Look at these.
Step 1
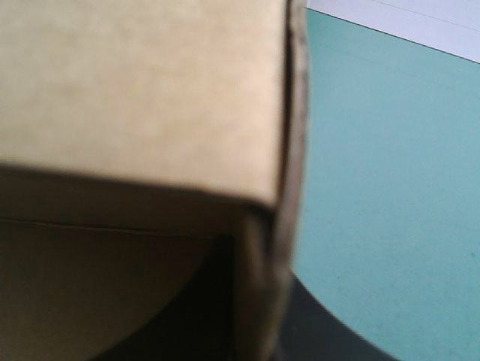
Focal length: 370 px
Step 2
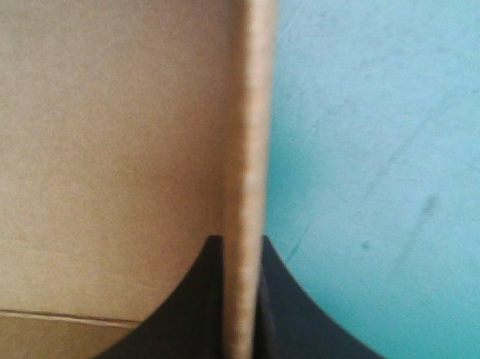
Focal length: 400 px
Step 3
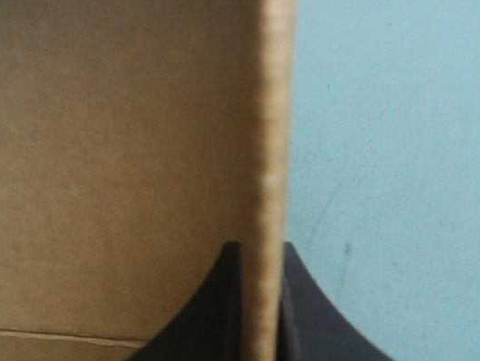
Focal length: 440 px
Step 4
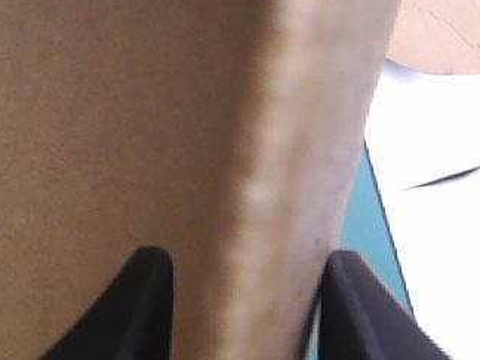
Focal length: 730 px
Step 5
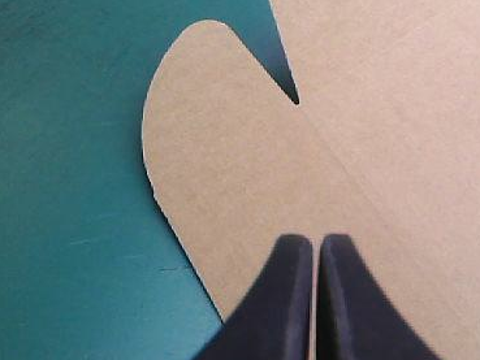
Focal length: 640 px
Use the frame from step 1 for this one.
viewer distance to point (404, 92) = 12.9 inches
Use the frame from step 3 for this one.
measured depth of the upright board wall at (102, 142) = 6.5 inches
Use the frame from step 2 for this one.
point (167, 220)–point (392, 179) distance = 4.4 inches
